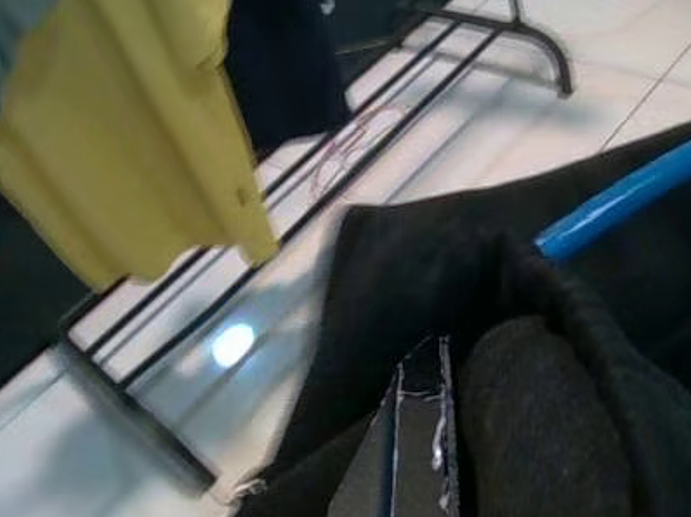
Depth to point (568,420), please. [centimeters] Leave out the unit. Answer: 7.4
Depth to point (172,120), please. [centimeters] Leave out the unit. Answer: 78.9
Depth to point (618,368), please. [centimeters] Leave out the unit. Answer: 7.8
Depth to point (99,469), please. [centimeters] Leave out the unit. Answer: 103.5
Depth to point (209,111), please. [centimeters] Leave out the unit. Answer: 81.4
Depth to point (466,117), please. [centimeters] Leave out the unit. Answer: 126.2
